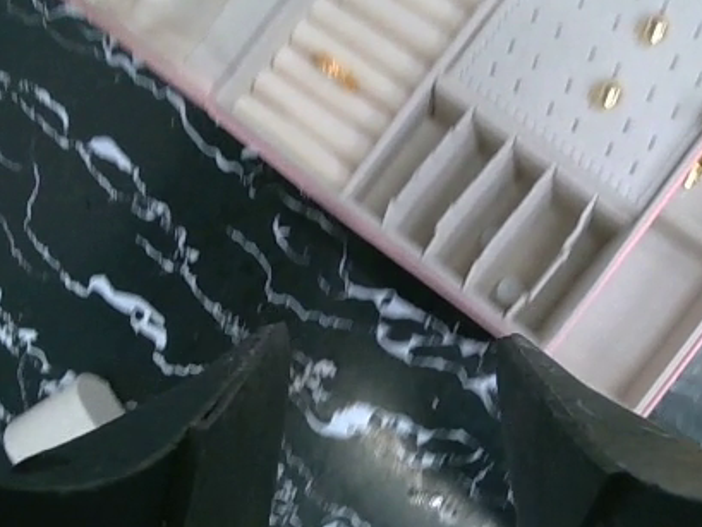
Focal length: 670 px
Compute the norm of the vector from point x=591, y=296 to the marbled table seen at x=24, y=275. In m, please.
0.289 m.
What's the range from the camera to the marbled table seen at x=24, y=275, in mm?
367 mm.
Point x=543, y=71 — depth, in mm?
264 mm.
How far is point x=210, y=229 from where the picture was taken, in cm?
35.7 cm.
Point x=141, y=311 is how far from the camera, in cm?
35.9 cm.
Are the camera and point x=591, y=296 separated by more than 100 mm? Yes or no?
Yes.
